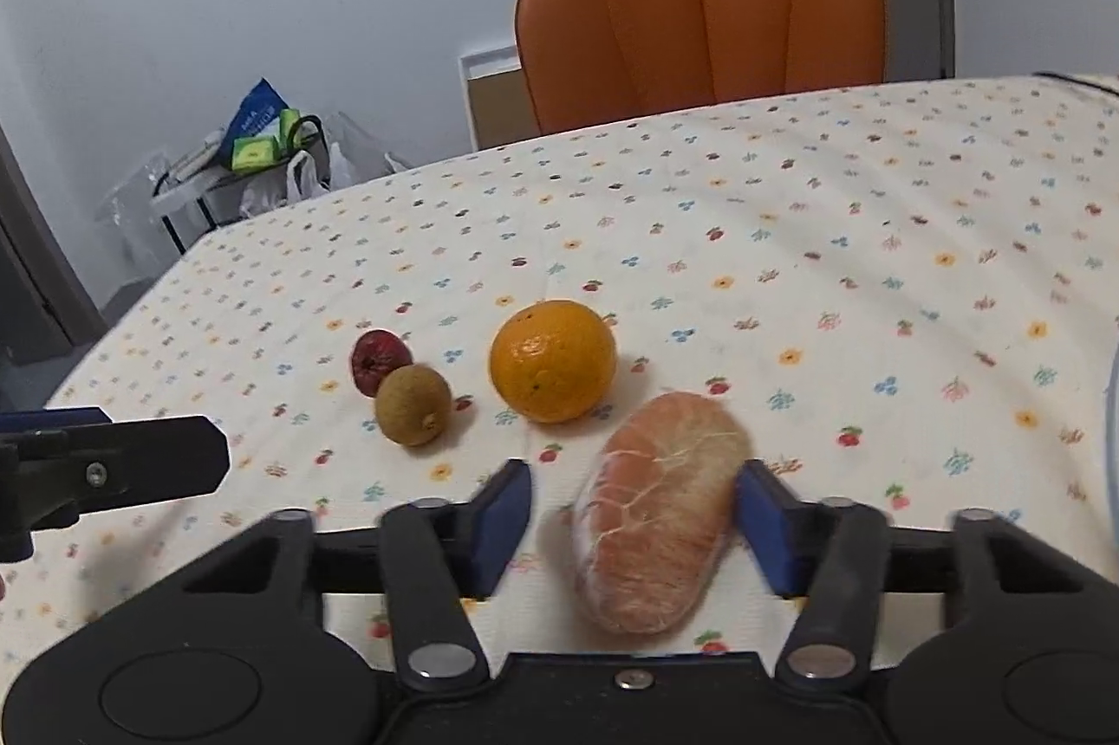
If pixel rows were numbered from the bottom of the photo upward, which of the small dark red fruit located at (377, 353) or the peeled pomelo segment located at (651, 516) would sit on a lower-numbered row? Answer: the peeled pomelo segment
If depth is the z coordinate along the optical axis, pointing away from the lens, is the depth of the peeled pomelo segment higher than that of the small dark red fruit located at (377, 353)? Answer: no
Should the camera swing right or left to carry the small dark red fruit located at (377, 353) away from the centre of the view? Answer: right
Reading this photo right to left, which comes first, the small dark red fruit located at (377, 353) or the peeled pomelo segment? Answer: the peeled pomelo segment
